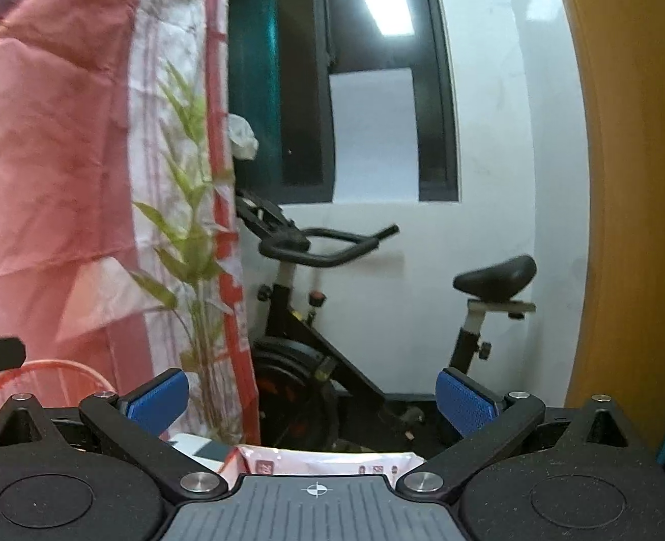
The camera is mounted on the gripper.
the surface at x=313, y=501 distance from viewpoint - 5 cm.
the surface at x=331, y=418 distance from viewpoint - 119 cm.
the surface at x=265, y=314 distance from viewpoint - 124 cm.
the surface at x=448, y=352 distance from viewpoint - 134 cm.
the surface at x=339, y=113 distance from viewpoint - 146 cm.
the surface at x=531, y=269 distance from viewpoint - 89 cm.
